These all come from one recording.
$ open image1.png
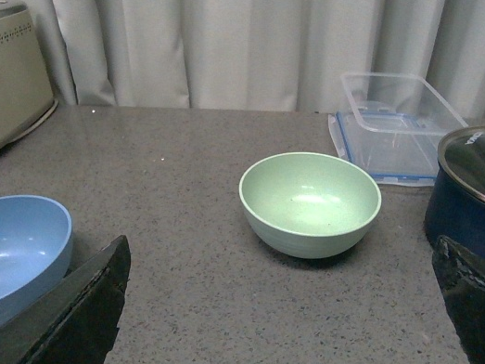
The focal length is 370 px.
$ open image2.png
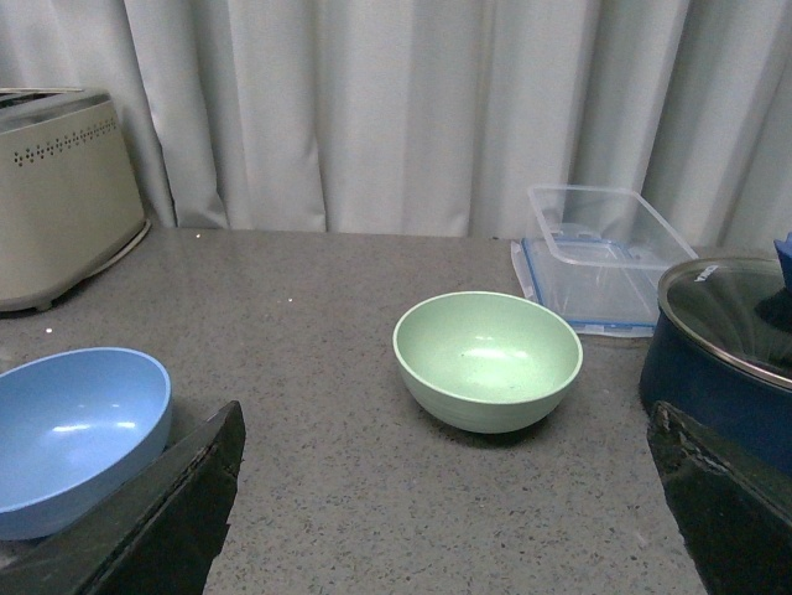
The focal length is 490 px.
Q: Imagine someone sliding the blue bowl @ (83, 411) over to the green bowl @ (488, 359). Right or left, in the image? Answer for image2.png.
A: Right
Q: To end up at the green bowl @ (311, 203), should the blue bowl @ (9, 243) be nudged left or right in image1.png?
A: Right
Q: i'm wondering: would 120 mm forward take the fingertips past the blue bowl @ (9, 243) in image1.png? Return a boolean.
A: False
